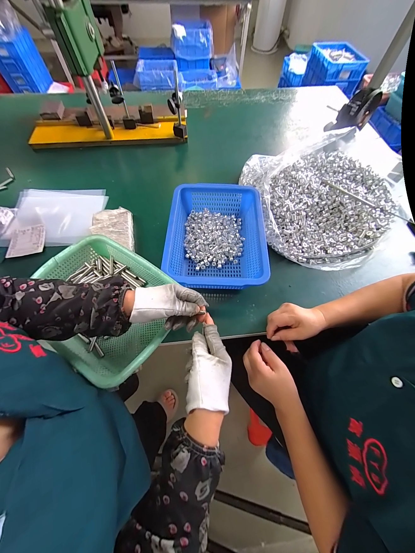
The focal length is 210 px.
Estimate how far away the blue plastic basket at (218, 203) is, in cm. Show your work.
Edges: (161, 263), (269, 262)
Actual span ≈ 28.0 cm
Apparent span = sqrt((269 - 161)^2 + (263 - 262)^2) = 108 px
Depth = focal length * actual span / apparent span = 210 * 28.0 / 108 = 54.4 cm
